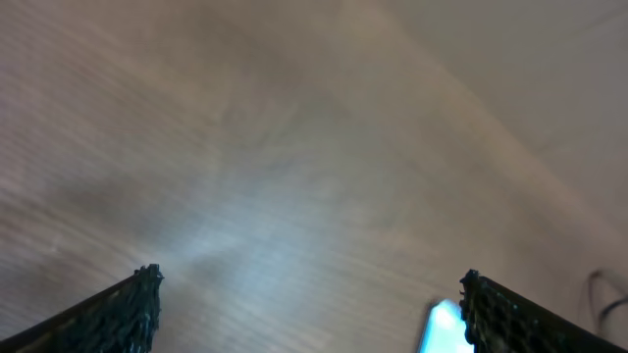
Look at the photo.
Which object, pixel [60, 261] or the phone seen at [444, 327], has more distance to the camera? Answer in JSON.
=> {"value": "phone seen at [444, 327]"}
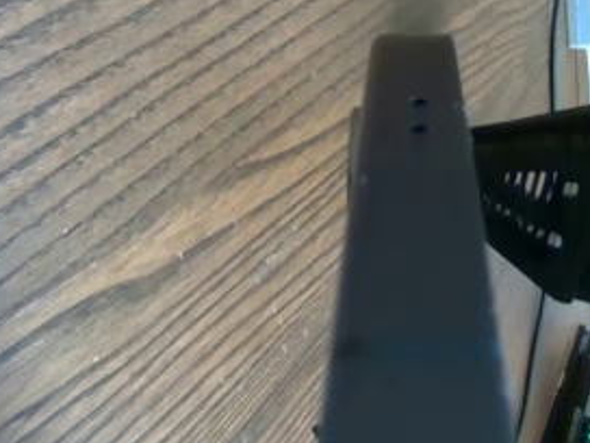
Which object, pixel [61, 365] or pixel [233, 324], has more distance to the camera? Answer in JSON.
=> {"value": "pixel [233, 324]"}
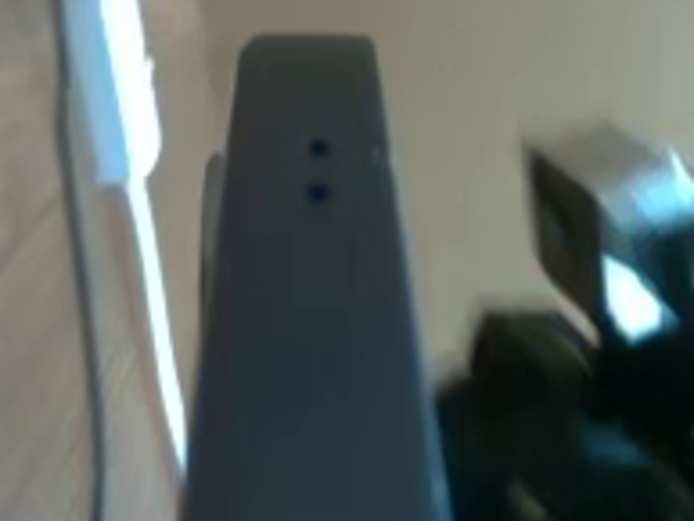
Which object, pixel [102, 238] or pixel [41, 220], has more distance to the camera? Answer in JSON.
=> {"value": "pixel [102, 238]"}
